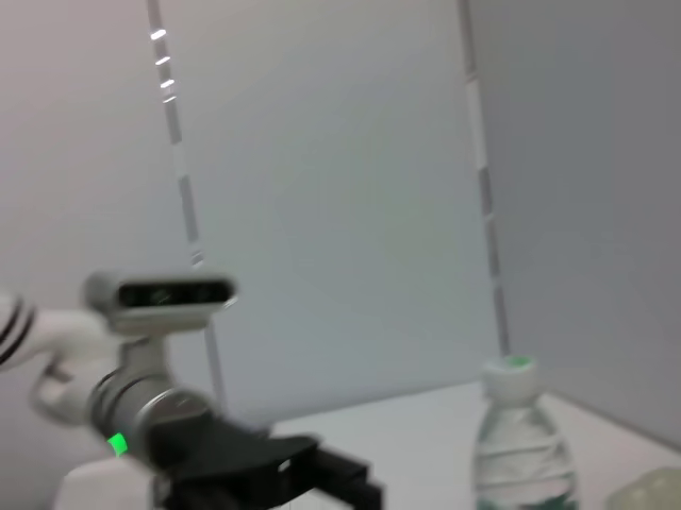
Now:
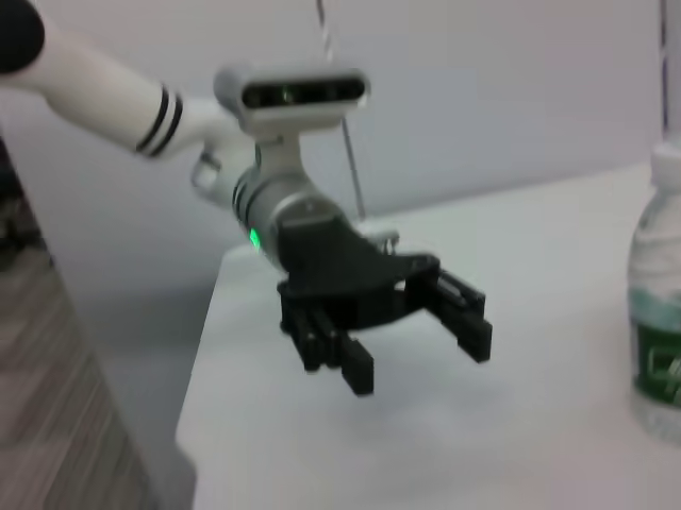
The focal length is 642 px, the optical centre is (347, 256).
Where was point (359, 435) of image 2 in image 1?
out of view
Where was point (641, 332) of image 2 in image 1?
out of view
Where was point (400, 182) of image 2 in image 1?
[265, 394]
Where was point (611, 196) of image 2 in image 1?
[463, 410]
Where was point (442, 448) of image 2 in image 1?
out of view
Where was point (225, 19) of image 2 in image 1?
[96, 234]
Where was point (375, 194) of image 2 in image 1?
[238, 407]
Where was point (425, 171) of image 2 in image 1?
[289, 383]
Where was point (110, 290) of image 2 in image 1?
out of view
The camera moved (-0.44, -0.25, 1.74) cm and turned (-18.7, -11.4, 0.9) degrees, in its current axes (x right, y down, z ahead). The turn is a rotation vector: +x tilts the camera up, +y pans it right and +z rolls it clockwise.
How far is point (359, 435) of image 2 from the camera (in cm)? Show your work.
Match in image 1: out of view, so can't triangulate
Depth by eye ~ 44.7 cm
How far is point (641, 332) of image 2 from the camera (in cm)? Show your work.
Match in image 1: out of view, so can't triangulate
Depth by eye ~ 36.7 cm
